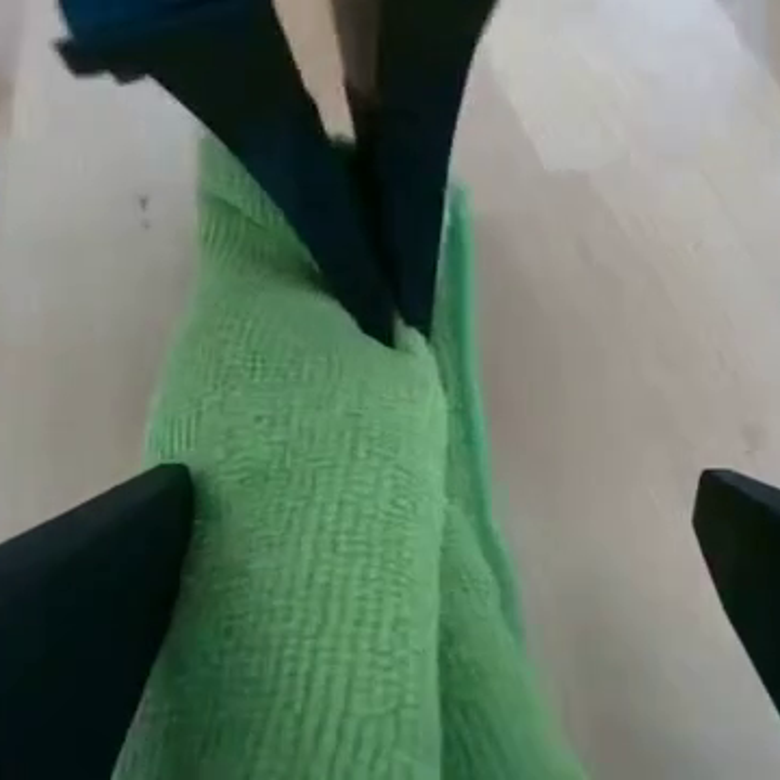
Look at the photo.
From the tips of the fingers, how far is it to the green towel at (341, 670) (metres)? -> 0.030
